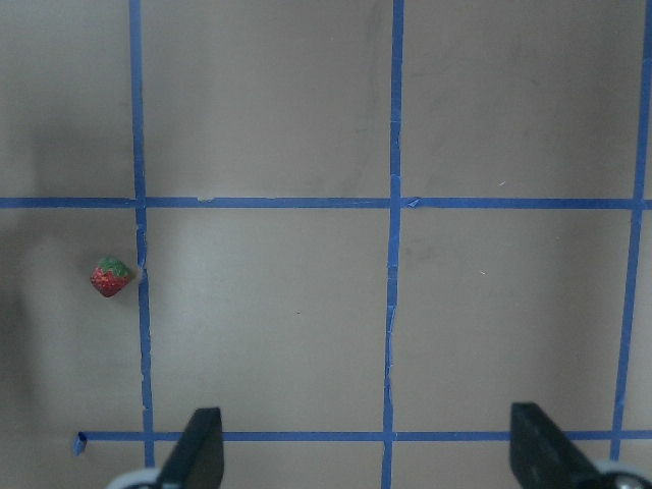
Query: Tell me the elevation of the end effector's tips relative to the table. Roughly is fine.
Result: I'd estimate 31 cm.
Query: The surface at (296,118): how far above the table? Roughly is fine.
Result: It's 0 cm up.
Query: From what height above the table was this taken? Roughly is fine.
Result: It's 46 cm up.
